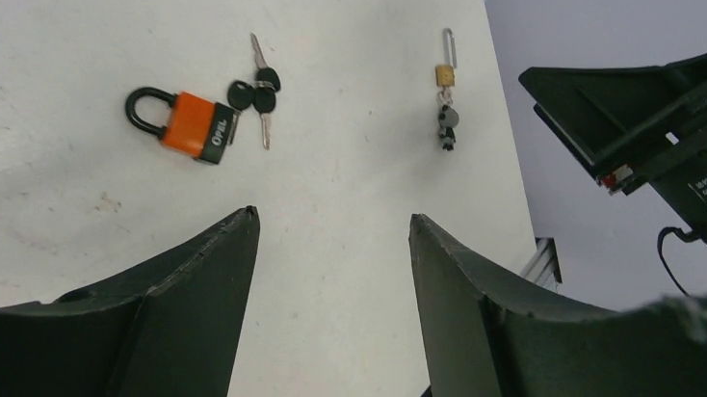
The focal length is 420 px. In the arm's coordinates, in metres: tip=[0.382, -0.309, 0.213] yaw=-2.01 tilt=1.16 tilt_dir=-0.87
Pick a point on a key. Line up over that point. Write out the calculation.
Key: pixel (265, 103)
Spot straight below the gripper: (144, 215)
Offset right in the picture ≈ 0.092 m
Offset up in the picture ≈ 0.096 m
Picture right, in the arm's axes = (cos(yaw), sin(yaw)) = (cos(-2.01), sin(-2.01)) = (-0.425, -0.905)
Picture up, in the arm's axes = (-sin(yaw), cos(yaw)) = (0.905, -0.425)
Move = offset right × picture right + offset up × picture up = 0.092 × (-0.425, -0.905) + 0.096 × (0.905, -0.425) = (0.048, -0.124) m
New position = tip + move = (0.382, -0.309) + (0.048, -0.124) = (0.430, -0.433) m
Length of the move = √(0.048² + (-0.124)²) = 0.133 m
Already lined up (within 0.02 m)? 0.133 ≥ 0.02, so no
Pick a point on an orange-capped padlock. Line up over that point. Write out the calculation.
Orange-capped padlock: pixel (196, 132)
Spot straight below the gripper: (144, 215)
Offset right in the picture ≈ 0.026 m
Offset up in the picture ≈ 0.060 m
Picture right, in the arm's axes = (cos(yaw), sin(yaw)) = (cos(-2.01), sin(-2.01)) = (-0.425, -0.905)
Picture up, in the arm's axes = (-sin(yaw), cos(yaw)) = (0.905, -0.425)
Move = offset right × picture right + offset up × picture up = 0.026 × (-0.425, -0.905) + 0.060 × (0.905, -0.425) = (0.043, -0.049) m
New position = tip + move = (0.382, -0.309) + (0.043, -0.049) = (0.425, -0.358) m
Length of the move = √(0.043² + (-0.049)²) = 0.065 m
Already lined up (within 0.02 m)? 0.065 ≥ 0.02, so no
